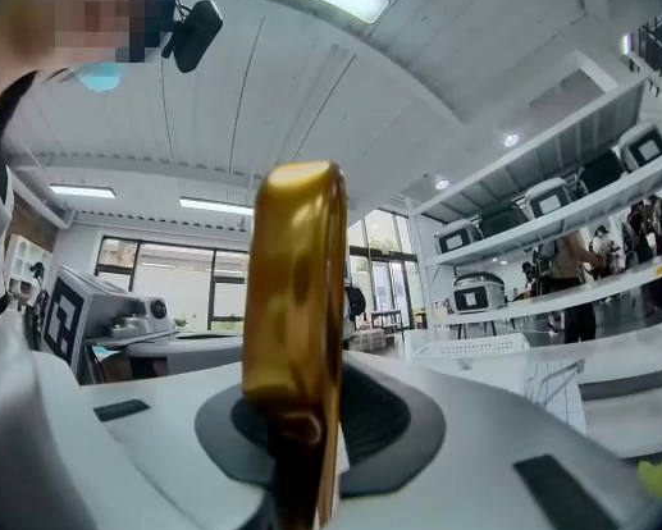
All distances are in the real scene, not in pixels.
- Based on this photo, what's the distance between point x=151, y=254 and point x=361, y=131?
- 13.6 ft
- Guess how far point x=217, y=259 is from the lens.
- 11.9 ft
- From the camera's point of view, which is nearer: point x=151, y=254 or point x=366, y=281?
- point x=151, y=254
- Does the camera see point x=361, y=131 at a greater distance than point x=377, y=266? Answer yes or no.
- no
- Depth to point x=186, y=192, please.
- 7.6 ft
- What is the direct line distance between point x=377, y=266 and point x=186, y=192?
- 14.9 ft
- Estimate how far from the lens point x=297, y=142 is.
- 5.8 ft
